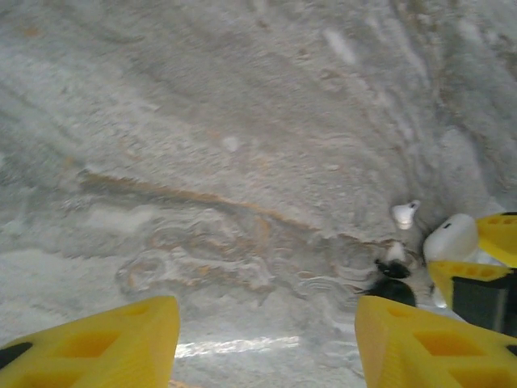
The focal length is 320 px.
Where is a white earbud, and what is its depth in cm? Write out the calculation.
Position in the image: (404, 212)
Edges: (404, 203), (411, 227)
Span in the image = sqrt((411 - 404)**2 + (227 - 203)**2) = 25 px
Actual span ~ 2.2 cm
Distance from the camera = focal length * actual span / span in the image = 320 * 2.2 / 25 = 28.2 cm
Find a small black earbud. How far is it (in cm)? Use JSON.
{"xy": [390, 267], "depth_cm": 27.5}
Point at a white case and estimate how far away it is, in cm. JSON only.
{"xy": [451, 237], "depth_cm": 27.8}
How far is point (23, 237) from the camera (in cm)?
16.7
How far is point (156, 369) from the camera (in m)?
0.08
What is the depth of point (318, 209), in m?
0.24
